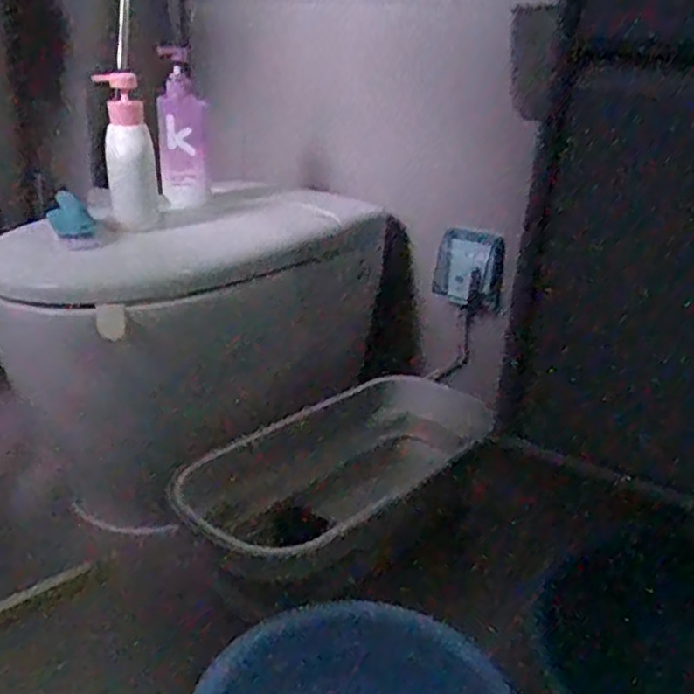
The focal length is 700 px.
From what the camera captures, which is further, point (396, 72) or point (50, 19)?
point (50, 19)

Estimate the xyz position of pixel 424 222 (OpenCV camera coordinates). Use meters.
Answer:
(0.157, -0.252, 1.410)

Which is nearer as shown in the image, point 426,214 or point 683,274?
point 683,274

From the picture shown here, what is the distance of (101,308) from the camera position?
866mm

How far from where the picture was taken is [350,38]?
127.8cm

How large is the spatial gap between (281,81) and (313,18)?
0.652 feet

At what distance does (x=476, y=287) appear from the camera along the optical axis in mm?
1348

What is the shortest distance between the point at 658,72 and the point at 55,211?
779mm

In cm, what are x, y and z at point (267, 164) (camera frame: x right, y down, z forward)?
(-19.5, -44.3, 169.3)

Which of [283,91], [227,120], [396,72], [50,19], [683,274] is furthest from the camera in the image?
[227,120]

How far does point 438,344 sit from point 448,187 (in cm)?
35.3

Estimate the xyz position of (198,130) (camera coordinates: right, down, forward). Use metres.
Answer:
(-0.245, -0.357, 1.150)

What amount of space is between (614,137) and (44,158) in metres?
1.233

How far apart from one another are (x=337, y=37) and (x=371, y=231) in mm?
367

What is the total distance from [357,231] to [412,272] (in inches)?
7.63

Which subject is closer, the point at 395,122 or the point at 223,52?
the point at 395,122

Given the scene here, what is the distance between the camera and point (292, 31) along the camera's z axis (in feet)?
4.585

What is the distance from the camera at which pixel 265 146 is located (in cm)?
166.3

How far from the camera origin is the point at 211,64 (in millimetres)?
1634

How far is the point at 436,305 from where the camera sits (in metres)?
1.422

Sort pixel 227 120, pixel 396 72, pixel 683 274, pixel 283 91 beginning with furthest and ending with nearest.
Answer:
pixel 227 120
pixel 283 91
pixel 396 72
pixel 683 274

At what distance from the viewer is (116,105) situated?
3.146 ft

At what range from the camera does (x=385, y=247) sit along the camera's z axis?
1.383m
